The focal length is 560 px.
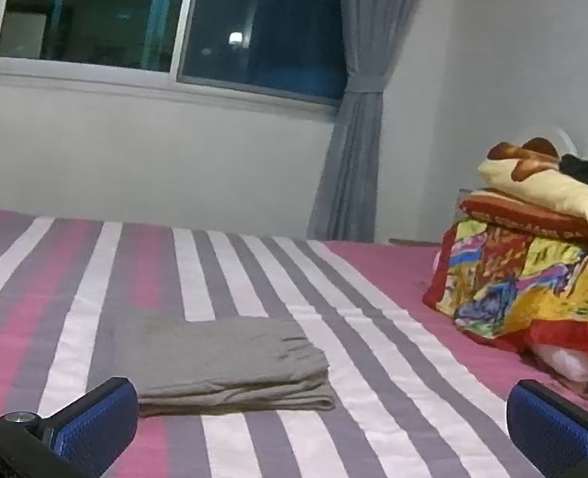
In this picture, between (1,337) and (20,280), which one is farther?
(20,280)

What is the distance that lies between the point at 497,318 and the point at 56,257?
3.169 ft

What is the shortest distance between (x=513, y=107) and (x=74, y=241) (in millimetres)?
1585

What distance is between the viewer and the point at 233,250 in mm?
1466

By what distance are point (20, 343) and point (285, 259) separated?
81.2 centimetres

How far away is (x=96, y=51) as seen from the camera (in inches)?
82.55

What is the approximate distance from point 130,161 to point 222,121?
410 mm

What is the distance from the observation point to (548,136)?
170.2cm

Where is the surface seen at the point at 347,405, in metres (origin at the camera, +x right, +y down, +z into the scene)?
(0.074, 0.234, 0.763)

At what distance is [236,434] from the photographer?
2.179ft

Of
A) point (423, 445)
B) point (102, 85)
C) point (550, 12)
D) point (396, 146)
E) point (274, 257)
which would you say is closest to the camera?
point (423, 445)

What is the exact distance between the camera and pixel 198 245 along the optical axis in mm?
1485

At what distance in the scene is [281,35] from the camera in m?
2.29

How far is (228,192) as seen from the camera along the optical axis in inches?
92.04

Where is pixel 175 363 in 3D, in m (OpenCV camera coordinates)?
(-0.175, 0.182, 0.800)

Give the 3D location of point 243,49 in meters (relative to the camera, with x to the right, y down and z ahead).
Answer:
(-0.217, -0.796, 2.265)

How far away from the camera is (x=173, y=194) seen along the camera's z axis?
227.0cm

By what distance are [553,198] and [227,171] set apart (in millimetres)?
1517

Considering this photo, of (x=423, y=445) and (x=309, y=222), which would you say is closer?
(x=423, y=445)

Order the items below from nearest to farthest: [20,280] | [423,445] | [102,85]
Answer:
[423,445] < [20,280] < [102,85]

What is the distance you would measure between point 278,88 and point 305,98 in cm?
12.2

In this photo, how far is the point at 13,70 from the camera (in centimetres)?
196.1

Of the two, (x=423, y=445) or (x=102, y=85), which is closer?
(x=423, y=445)
